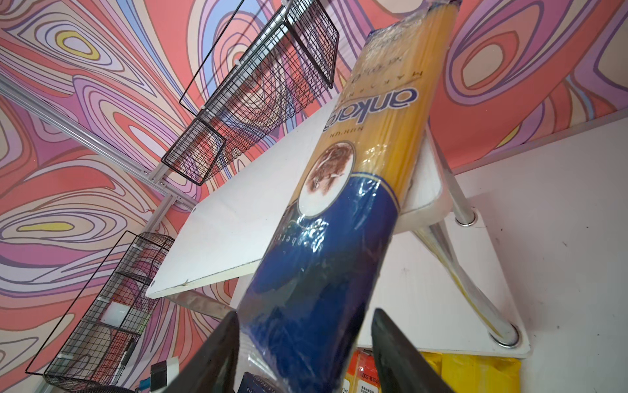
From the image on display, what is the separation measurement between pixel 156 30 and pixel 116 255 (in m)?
0.620

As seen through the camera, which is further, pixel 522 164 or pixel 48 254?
pixel 48 254

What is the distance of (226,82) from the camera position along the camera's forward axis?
0.454 m

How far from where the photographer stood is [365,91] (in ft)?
0.547

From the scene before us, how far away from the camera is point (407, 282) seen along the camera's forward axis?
0.375m

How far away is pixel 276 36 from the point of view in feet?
1.214

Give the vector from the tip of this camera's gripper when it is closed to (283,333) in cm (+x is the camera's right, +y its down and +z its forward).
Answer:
(-0.7, 0.5, 0.0)

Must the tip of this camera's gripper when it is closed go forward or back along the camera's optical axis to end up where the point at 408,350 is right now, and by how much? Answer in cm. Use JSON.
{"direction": "back", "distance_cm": 2.6}

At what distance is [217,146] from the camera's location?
24.98 inches

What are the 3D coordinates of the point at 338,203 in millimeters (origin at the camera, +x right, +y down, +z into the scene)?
(20, 4, 117)

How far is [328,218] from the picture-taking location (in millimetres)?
115

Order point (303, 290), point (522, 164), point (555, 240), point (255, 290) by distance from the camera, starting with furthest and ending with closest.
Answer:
1. point (522, 164)
2. point (555, 240)
3. point (255, 290)
4. point (303, 290)

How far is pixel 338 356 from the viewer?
8.6cm

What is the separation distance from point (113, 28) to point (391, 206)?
67.3 cm

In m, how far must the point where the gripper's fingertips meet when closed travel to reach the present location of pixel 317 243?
0.033

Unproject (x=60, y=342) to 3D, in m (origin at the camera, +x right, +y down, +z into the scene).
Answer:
(-0.622, 0.355, 0.564)

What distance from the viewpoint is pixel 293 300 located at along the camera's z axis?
0.100m

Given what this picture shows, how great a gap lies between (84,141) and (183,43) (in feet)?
1.735

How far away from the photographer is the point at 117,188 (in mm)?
749

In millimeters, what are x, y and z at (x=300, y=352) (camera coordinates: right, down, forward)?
(0, 58, 87)

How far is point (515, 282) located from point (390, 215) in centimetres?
37.7

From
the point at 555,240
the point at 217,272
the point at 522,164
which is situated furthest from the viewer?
the point at 522,164

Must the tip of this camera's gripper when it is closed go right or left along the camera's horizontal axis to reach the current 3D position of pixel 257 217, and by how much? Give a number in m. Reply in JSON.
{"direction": "left", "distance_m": 0.048}

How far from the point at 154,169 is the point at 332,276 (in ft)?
2.868

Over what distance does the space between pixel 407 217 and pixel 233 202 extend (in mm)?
272

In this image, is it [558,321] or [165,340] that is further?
[165,340]

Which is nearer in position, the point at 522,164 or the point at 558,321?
the point at 558,321
